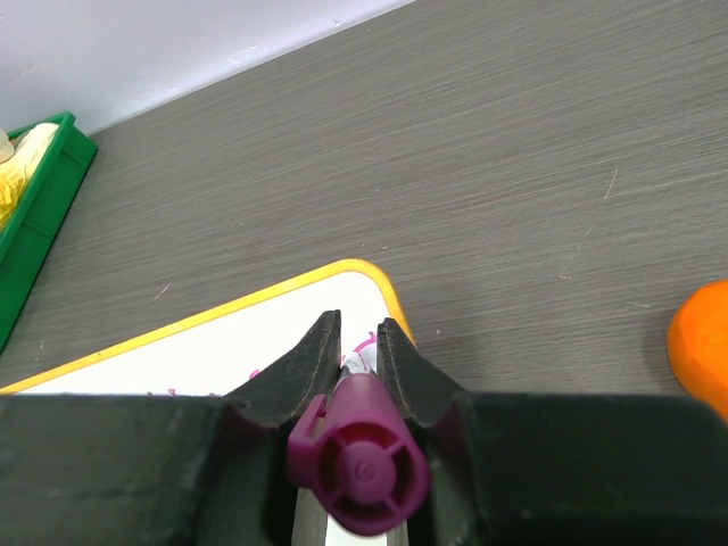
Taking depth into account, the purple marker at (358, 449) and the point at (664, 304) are 28.5 cm apart.
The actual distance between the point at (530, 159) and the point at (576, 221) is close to 6.8 cm.
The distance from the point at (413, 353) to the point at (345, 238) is 29.9 cm.
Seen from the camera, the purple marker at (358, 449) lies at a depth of 5.8 cm.
